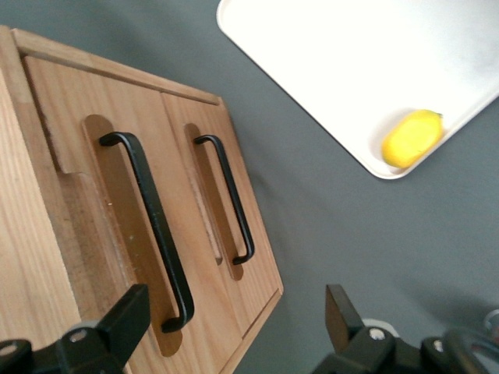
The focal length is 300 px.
Q1. Imagine showing someone this image flipped left-to-right; which object would they see farther left, the small yellow fruit at (419, 130) or the handle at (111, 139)?
a) the handle
b) the small yellow fruit
A1. b) the small yellow fruit

Q2. Would a robot be mistaken if it reported that the handle appears left of the small yellow fruit at (419, 130) in the camera image?
a) no
b) yes
A2. a) no

